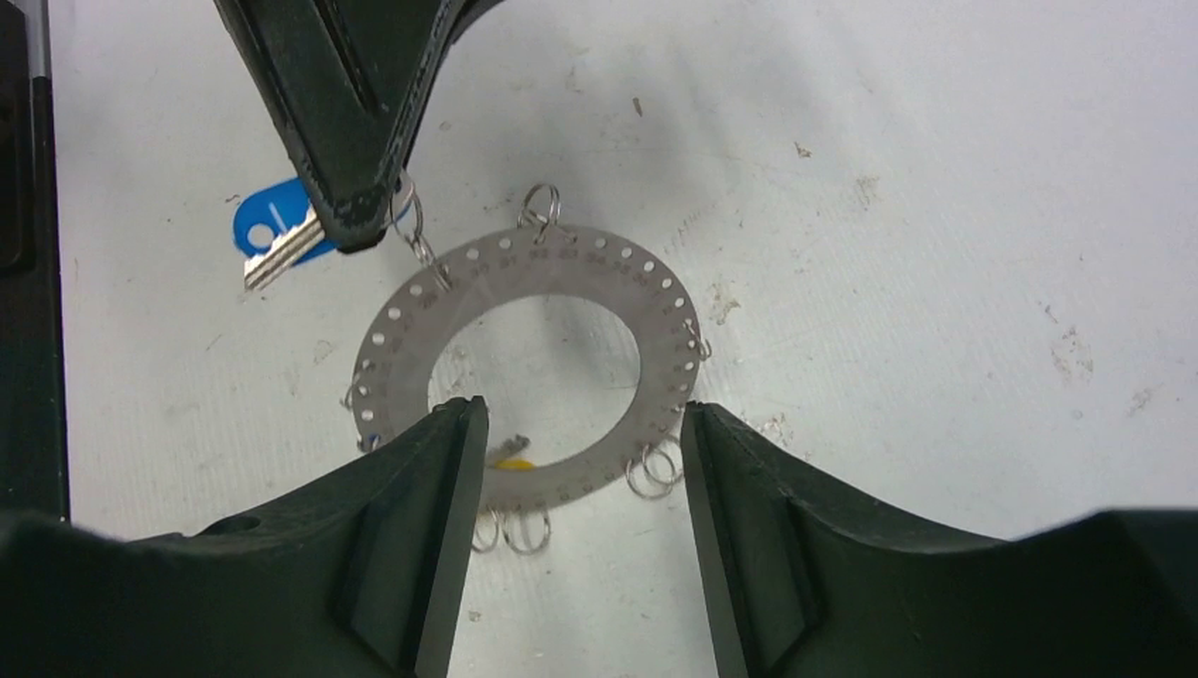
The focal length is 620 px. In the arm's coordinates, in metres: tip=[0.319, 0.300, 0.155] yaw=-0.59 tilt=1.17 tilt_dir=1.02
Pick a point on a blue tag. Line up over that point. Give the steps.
Blue tag: pixel (271, 208)
Going straight down, the gripper lands at: (619, 467)
Gap right in the picture ≈ -0.083 m
Gap up in the picture ≈ 0.055 m
Picture right, in the arm's axes = (cos(yaw), sin(yaw)) = (cos(-0.59), sin(-0.59)) = (0.831, -0.556)
Picture up, in the arm's axes = (-sin(yaw), cos(yaw)) = (0.556, 0.831)
Move = gap right × picture right + gap up × picture up = -0.083 × (0.831, -0.556) + 0.055 × (0.556, 0.831) = (-0.038, 0.092) m
Target = tip + move = (0.319, 0.300) + (-0.038, 0.092) = (0.281, 0.392) m
Distance to move = √((-0.038)² + 0.092²) = 0.100 m
Lined up already (within 0.02 m)? 0.100 ≥ 0.02, so no
